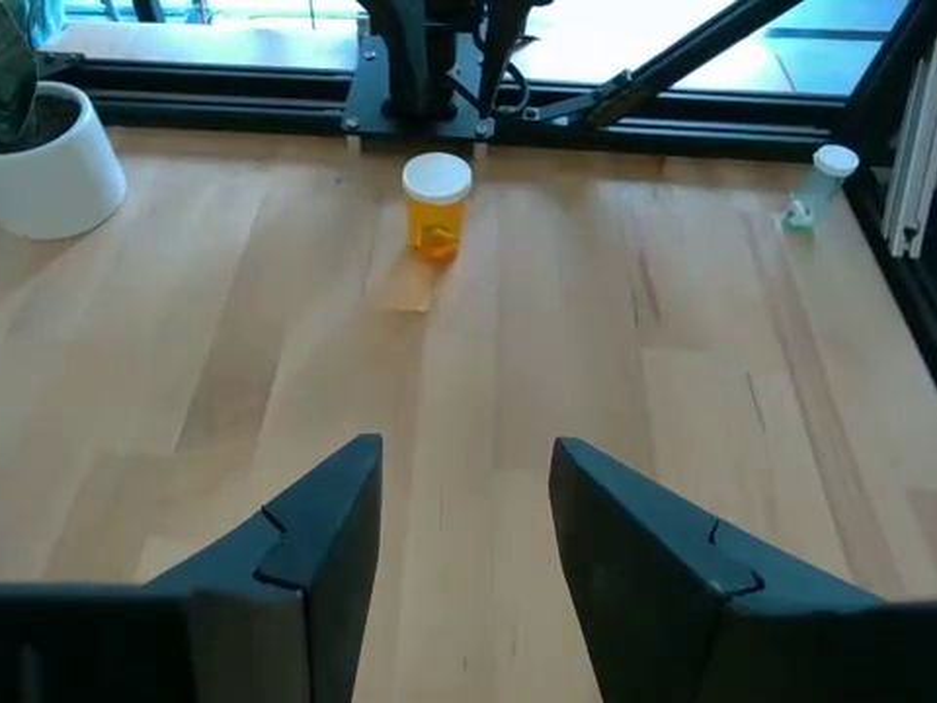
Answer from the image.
Question: Is the white cap at [438, 172] wider than a width of 2cm? True or false?
Answer: True

Question: What camera-frame translation would place the white plant pot at [51, 186] exactly where the white cap at [438, 172] is (left/right, up/down, forward/back)? Report lengths in cm.
Answer: 27.7cm right, then 0.0cm up, then 2.9cm back

